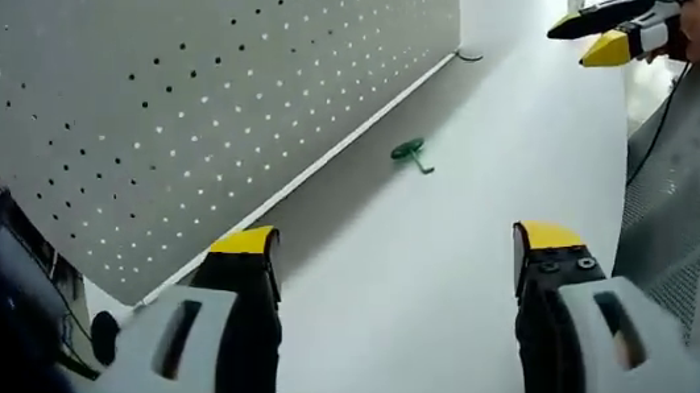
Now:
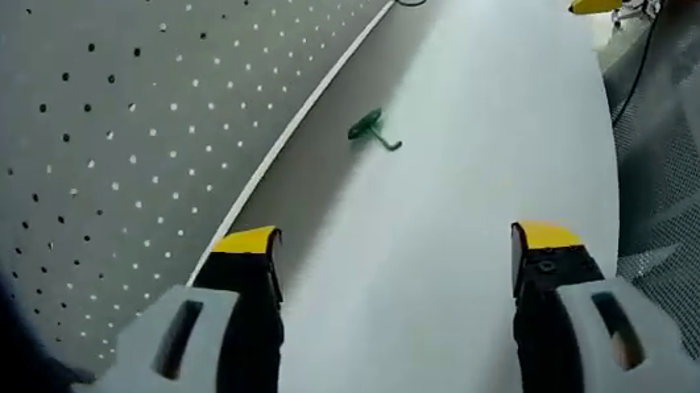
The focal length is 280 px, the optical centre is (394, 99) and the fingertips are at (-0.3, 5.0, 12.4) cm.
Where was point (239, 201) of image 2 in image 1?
[274, 197]
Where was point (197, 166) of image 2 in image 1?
[244, 160]
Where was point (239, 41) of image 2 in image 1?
[302, 71]
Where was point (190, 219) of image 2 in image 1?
[225, 200]
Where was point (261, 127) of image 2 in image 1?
[306, 145]
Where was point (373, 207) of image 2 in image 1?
[397, 216]
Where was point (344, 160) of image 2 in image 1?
[384, 175]
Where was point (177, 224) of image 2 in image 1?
[213, 200]
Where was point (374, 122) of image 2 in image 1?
[415, 148]
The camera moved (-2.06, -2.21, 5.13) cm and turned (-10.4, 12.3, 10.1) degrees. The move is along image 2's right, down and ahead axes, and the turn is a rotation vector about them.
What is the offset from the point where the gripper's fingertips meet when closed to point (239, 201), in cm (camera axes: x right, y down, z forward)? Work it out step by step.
Match in image 1: (274, 197)
Lens distortion: too large to triangulate
Depth by eye ≈ 23.5 cm
Right of the camera ≈ -15.5 cm
Down from the camera ≈ 10.2 cm
Offset = (right, down, depth) - fingertips = (-15.5, 10.2, 23.5) - (-0.3, 5.0, 12.4) = (-15.2, 5.2, 11.1) cm
Between the fingers? no
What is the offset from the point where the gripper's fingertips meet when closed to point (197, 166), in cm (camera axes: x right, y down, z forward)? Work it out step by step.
Match in image 1: (244, 160)
Lens distortion: too large to triangulate
Depth by eye ≈ 18.4 cm
Right of the camera ≈ -16.3 cm
Down from the camera ≈ 5.6 cm
Offset = (right, down, depth) - fingertips = (-16.3, 5.6, 18.4) - (-0.3, 5.0, 12.4) = (-16.0, 0.6, 6.0) cm
Between the fingers? no
